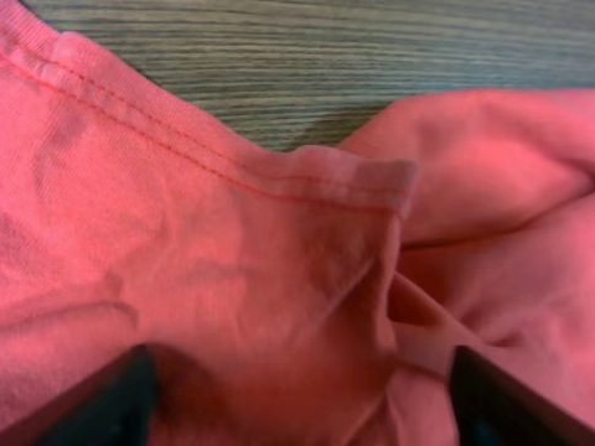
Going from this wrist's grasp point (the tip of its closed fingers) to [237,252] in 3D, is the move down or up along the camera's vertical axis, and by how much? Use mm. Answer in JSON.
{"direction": "up", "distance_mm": 26}

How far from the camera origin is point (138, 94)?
112mm

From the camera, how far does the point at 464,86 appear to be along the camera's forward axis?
15.0cm

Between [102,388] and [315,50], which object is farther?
[315,50]

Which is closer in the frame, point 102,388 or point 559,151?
point 102,388

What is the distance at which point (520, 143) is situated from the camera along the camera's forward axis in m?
0.145

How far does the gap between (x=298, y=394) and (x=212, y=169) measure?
6.7cm

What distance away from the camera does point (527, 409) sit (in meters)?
0.064

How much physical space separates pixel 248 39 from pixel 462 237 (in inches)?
3.84

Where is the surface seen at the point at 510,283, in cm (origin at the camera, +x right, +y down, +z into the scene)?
(7.4, 2.1, 13.8)

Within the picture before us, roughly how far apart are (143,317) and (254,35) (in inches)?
3.52

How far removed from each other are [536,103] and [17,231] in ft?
0.554

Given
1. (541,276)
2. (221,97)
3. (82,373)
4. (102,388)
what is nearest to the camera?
(102,388)

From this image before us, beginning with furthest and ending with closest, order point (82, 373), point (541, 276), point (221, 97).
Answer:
point (541, 276) → point (221, 97) → point (82, 373)

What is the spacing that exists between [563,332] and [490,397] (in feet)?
0.316

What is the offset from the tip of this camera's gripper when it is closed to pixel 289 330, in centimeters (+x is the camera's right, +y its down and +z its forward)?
(-0.3, -0.5, 1.5)

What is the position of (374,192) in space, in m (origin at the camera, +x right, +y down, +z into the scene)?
(0.021, -0.008, 0.109)

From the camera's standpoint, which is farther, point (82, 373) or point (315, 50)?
point (315, 50)

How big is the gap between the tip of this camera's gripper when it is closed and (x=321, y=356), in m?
0.016

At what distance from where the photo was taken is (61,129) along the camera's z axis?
10.7 centimetres

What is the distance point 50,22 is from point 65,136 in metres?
0.031

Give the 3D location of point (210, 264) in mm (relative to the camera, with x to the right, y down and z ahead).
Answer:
(-24, 11, 112)

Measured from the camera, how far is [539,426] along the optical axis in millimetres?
60

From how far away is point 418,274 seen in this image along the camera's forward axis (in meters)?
0.133

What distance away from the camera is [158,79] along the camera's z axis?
0.116m

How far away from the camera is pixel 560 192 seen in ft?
0.506

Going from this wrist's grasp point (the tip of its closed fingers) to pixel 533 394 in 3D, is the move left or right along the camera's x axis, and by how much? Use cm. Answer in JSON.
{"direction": "right", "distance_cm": 4.0}
